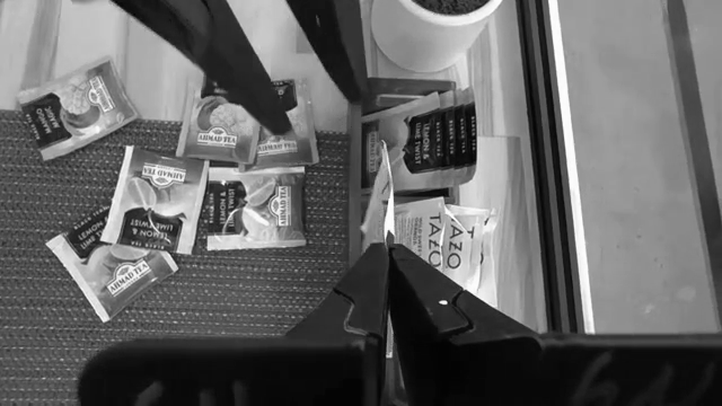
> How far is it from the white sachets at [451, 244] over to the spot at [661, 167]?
The straight-line distance between the white sachets at [451, 244] and the spot at [661, 167] is 142.3 cm.
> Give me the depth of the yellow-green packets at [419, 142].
The estimated depth of the yellow-green packets at [419, 142] from the camera is 26.1 cm.
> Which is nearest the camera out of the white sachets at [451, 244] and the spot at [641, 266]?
Measured from the camera, the closer of the white sachets at [451, 244] and the spot at [641, 266] is the white sachets at [451, 244].
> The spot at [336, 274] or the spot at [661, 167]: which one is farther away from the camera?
Of the spot at [336, 274] and the spot at [661, 167], the camera is farther from the spot at [661, 167].
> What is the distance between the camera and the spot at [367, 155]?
Seen from the camera, the spot at [367, 155] lies at a depth of 29.1 cm.
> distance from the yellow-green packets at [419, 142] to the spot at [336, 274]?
The 3D distance between the yellow-green packets at [419, 142] and the spot at [336, 274] comes to 12.2 cm.
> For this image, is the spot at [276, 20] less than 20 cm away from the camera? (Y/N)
N
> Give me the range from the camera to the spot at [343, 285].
The distance from the camera to the spot at [343, 285] comes out to 7.8 cm.
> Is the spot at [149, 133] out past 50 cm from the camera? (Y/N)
N
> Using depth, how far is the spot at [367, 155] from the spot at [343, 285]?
The distance separating the spot at [367, 155] and the spot at [343, 285] is roughly 22.0 cm.
